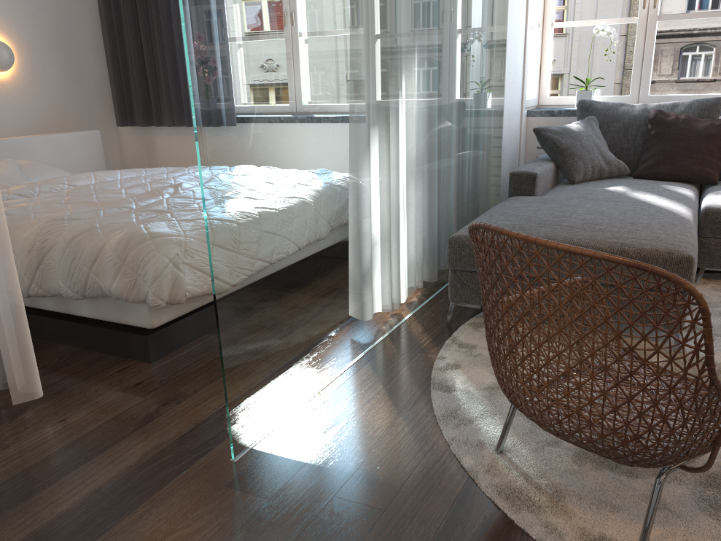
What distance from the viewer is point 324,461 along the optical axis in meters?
1.85

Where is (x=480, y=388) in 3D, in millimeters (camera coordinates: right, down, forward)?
(422, 416, 2253)

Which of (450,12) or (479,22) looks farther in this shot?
(479,22)

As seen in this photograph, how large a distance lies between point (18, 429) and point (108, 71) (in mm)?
3868

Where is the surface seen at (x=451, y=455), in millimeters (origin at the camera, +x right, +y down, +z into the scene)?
(268, 543, 1864)

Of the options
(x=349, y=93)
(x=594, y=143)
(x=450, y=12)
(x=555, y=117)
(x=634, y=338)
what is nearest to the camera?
(x=349, y=93)

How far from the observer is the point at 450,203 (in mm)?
3372

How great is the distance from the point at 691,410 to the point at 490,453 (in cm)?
68

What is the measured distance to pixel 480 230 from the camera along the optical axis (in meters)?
1.60

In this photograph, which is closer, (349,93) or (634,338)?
(349,93)

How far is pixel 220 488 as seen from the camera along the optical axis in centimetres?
174

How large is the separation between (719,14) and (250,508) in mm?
4322

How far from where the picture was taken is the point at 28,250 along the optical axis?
2.58m

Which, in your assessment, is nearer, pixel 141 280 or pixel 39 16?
pixel 141 280

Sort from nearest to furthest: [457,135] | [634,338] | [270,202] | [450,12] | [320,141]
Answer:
1. [270,202]
2. [320,141]
3. [634,338]
4. [450,12]
5. [457,135]

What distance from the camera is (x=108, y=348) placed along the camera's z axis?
8.75 feet

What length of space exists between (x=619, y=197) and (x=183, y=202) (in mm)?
2140

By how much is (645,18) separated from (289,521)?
423 centimetres

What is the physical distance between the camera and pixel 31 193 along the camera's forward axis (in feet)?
10.7

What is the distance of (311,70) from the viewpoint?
2.05 m

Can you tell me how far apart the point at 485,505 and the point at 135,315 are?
156 centimetres

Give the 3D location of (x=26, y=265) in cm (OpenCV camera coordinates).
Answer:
(-134, -2, 259)

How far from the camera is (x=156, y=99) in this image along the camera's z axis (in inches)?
200
